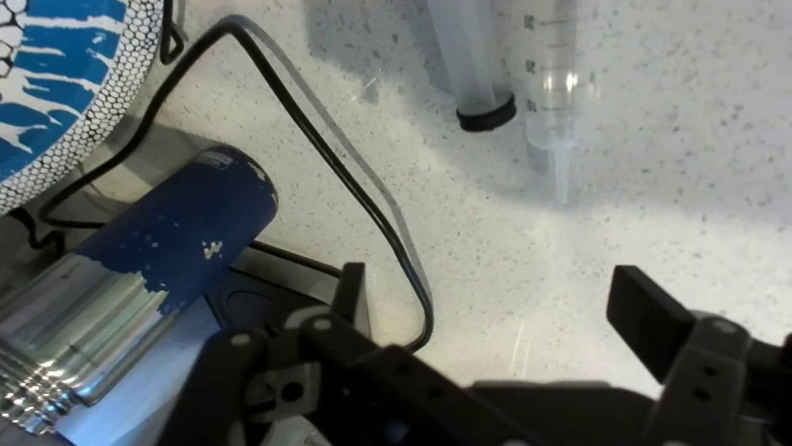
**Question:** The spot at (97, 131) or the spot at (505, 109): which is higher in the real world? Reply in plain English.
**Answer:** The spot at (97, 131) is higher.

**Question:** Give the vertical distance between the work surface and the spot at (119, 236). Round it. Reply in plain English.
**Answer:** Its height is 0.10 m.

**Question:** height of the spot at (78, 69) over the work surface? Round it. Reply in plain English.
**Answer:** It's 0.04 m up.

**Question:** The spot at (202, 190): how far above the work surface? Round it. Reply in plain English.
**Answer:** It's 0.05 m up.

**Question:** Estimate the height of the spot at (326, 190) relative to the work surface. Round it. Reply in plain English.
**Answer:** It's 0.00 m up.

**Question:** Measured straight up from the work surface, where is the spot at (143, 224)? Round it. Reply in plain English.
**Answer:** Its height is 0.09 m.

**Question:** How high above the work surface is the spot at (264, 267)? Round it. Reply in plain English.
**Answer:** Its height is 0.02 m.

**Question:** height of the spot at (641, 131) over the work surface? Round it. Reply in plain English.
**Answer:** Its height is 0.00 m.

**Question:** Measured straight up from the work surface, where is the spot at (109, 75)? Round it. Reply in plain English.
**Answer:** It's 0.03 m up.

